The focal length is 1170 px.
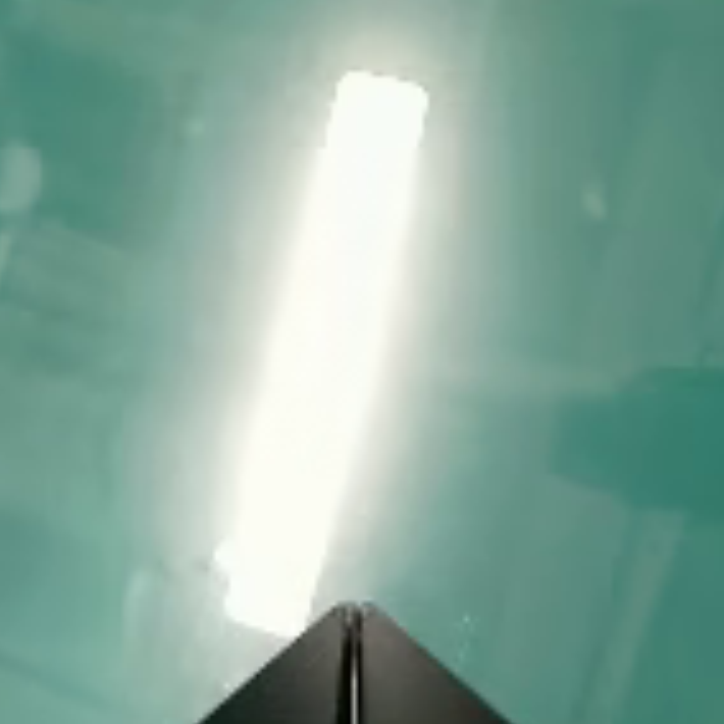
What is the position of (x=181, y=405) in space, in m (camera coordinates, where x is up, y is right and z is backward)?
(-0.012, -0.051, -0.325)

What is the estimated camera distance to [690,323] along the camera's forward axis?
0.29 meters

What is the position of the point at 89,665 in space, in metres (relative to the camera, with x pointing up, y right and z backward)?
(-0.090, -0.081, -0.338)

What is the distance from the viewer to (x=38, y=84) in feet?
1.08

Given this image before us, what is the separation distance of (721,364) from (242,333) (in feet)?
0.40

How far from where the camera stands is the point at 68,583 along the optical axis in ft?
1.11

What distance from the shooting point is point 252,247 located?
0.32m

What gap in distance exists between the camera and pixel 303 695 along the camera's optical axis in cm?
13.0

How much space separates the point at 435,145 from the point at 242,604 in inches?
5.32

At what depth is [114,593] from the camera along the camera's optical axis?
334mm

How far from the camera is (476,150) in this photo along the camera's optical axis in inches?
11.73

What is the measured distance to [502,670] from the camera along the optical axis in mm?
305

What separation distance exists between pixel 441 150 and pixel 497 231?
0.03 meters

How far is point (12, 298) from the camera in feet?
1.10

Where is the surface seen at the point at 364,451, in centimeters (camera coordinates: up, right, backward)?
(-2.4, 0.1, -31.1)

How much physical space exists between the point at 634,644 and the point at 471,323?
0.09 m

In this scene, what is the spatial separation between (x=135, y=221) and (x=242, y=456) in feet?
0.23

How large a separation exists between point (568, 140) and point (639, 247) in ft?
0.10
